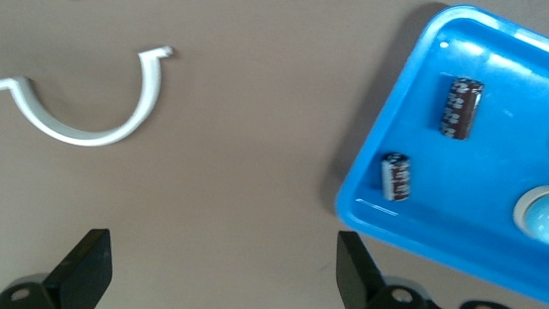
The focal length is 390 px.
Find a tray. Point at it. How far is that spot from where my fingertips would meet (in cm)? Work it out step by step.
Where the fingertips would meet: pixel (223, 251), depth ≈ 16.4 cm
Tray: pixel (468, 183), depth ≈ 44.3 cm
Ahead = object depth - fingertip depth = 44.3 - 16.4 = 27.9 cm
Right of the fingertips ≈ 26.6 cm
Down from the fingertips ≈ 2.8 cm
Total distance = sqrt(ahead^2 + right^2 + down^2) = sqrt(27.9^2 + 26.6^2 + 2.8^2) = 38.6 cm
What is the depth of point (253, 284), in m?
0.50
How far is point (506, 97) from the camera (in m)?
0.41
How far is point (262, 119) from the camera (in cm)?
43.8
